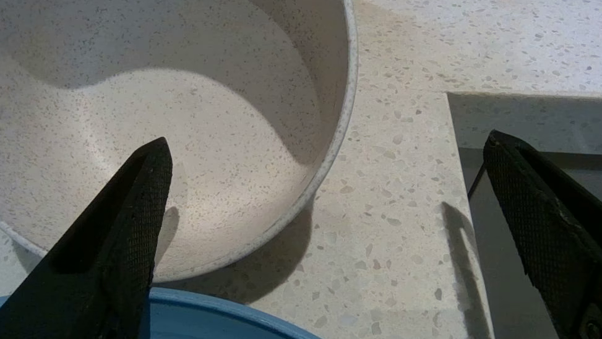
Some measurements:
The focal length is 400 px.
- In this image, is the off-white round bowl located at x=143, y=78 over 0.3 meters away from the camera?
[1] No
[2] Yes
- [1] No
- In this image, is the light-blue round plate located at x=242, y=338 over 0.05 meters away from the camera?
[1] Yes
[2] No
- [1] Yes
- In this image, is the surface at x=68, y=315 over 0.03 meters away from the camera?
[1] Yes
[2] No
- [1] Yes
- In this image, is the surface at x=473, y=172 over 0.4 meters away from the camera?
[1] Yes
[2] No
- [2] No
